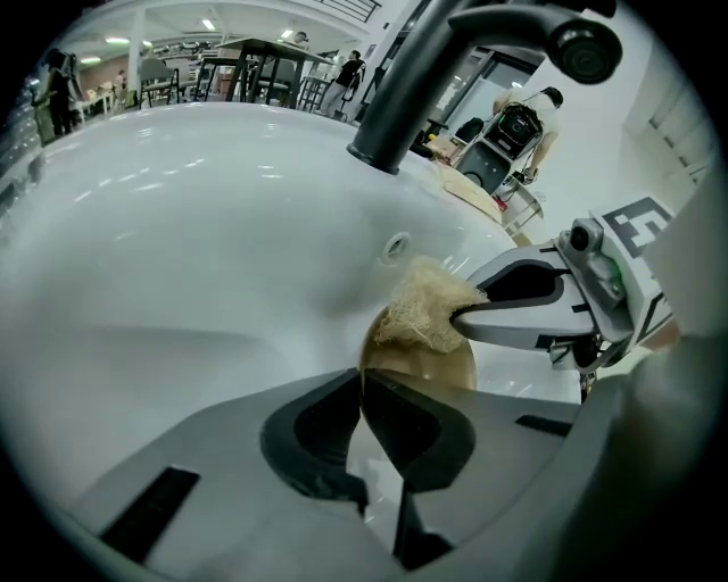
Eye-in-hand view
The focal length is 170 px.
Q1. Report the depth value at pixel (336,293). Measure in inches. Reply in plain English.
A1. It's roughly 4.5 inches from the lens.

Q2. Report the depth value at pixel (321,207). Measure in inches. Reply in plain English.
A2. It's roughly 3.4 inches from the lens.

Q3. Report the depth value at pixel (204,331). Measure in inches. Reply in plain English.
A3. It's roughly 2.6 inches from the lens.

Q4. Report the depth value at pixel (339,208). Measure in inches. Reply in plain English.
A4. It's roughly 3.6 inches from the lens.

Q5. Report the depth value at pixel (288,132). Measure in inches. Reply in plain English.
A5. It's roughly 3.4 inches from the lens.

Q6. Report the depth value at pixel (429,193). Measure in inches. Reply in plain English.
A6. It's roughly 5.9 inches from the lens.

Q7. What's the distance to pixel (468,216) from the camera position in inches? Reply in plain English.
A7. Approximately 7.7 inches.

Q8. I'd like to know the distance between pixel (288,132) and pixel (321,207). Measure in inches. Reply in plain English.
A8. Somewhere around 2.6 inches.

